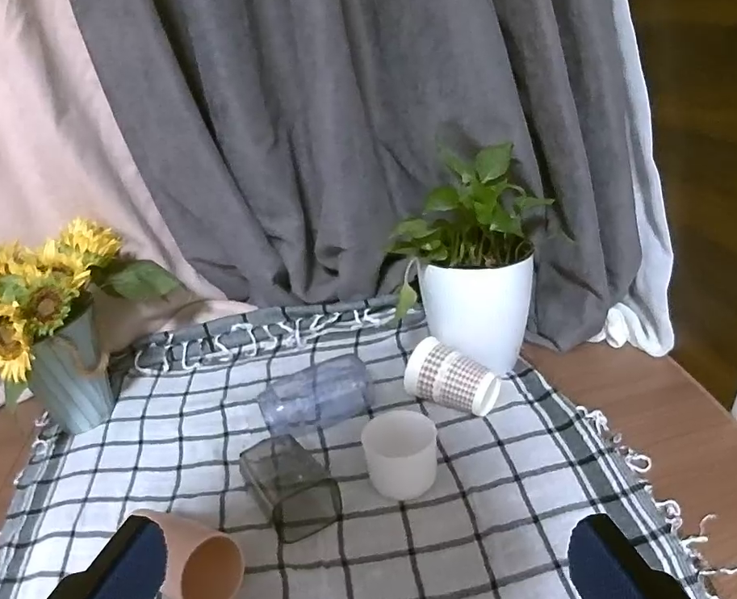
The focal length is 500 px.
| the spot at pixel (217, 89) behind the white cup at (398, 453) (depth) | 6.4 in |
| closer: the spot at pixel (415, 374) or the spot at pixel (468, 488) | the spot at pixel (468, 488) |
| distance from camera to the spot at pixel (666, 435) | 18.3 in |
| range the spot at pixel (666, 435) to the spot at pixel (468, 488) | 9.4 in |
